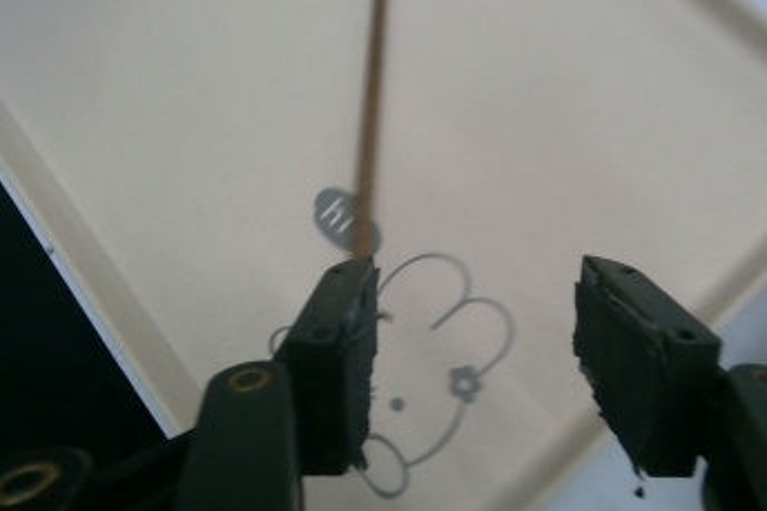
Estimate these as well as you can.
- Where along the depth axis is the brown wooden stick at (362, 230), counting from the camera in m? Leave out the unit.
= 0.180
